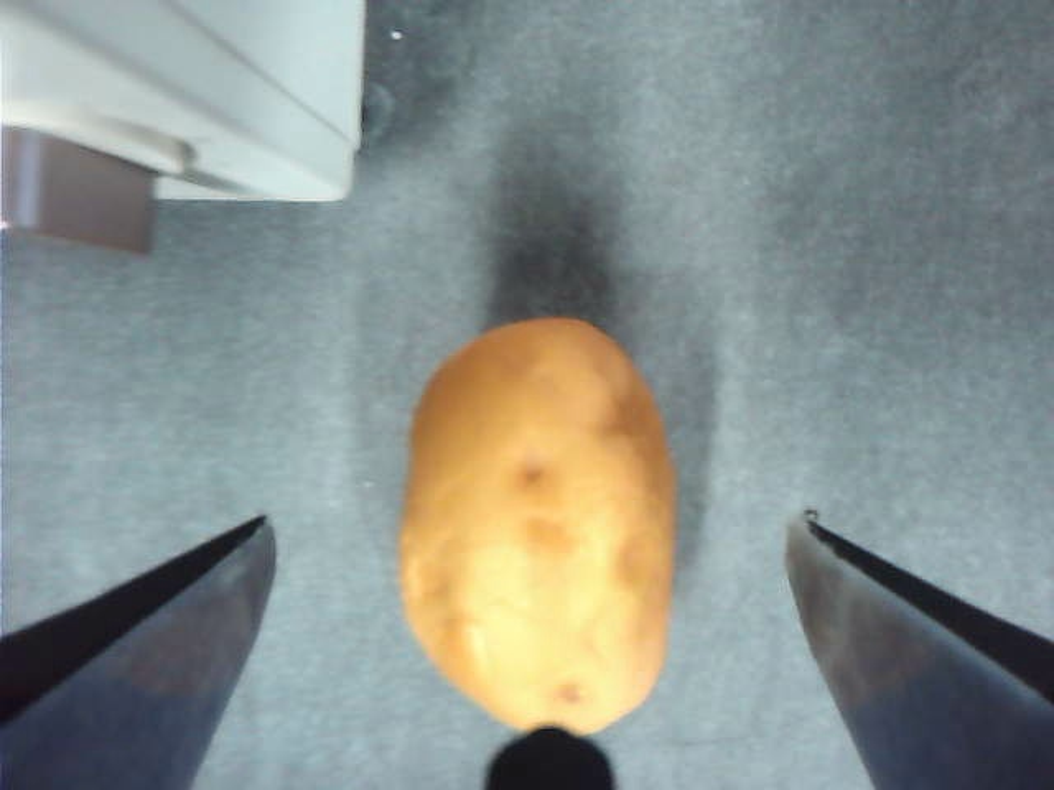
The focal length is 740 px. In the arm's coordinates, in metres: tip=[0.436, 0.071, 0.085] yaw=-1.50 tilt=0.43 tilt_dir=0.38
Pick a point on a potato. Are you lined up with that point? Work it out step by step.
Potato: at (542, 519)
Where the gripper would land: (549, 524)
Offset right in the picture ≈ -0.001 m
Offset up in the picture ≈ 0.001 m
Picture right, in the arm's axes = (cos(yaw), sin(yaw)) = (cos(-1.50), sin(-1.50)) = (0.071, -0.997)
Picture up, in the arm's axes = (-sin(yaw), cos(yaw)) = (0.997, 0.071)
Move = offset right · picture right + offset up · picture up = -0.001 · (0.071, -0.997) + 0.001 · (0.997, 0.071) = (0.001, 0.001) m
Target = tip + move = (0.436, 0.071) + (0.001, 0.001) = (0.437, 0.072) m
Distance to move = √(0.001² + 0.001²) = 0.001 m
Lined up (within 0.02 m)? 0.001 < 0.02, so yes
